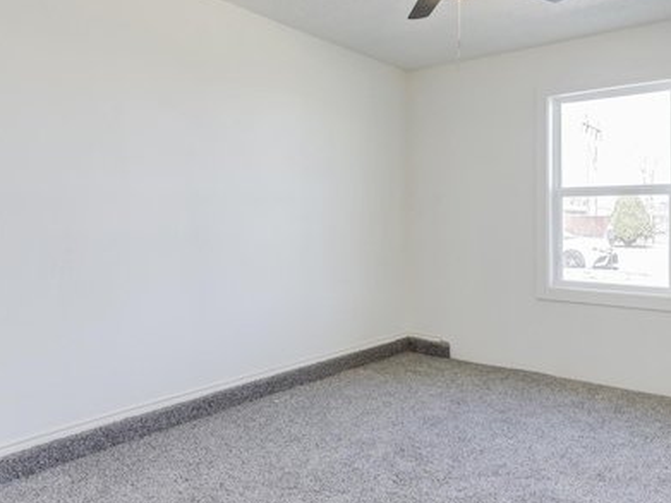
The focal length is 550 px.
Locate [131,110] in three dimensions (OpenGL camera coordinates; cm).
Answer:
(-103, 73, -293)

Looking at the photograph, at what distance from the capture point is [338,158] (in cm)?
405

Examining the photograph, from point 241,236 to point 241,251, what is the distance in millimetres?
94

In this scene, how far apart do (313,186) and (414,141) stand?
115 cm

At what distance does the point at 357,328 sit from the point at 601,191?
6.70ft

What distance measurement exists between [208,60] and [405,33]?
1.31 metres

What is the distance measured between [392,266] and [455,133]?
3.95 feet

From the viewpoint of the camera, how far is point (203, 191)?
3.26 meters

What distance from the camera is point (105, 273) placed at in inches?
113

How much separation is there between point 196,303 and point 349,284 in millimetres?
1279

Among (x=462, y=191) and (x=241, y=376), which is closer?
(x=241, y=376)

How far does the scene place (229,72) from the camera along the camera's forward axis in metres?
3.35

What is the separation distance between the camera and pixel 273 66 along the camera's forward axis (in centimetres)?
358

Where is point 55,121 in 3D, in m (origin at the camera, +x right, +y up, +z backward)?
(-1.26, 0.61, -2.68)

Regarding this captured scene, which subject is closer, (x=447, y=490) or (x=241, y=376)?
(x=447, y=490)

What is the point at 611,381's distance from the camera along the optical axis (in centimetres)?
351

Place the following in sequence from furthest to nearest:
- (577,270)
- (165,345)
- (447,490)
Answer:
(577,270) → (165,345) → (447,490)

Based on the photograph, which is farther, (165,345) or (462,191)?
(462,191)

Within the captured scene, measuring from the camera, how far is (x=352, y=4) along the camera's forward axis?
317 cm

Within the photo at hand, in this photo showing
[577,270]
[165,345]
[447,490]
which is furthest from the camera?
[577,270]

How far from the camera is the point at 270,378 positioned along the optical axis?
3.60 metres

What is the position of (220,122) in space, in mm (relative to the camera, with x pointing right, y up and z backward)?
(-663, 765, -3319)

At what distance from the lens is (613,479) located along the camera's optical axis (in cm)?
229
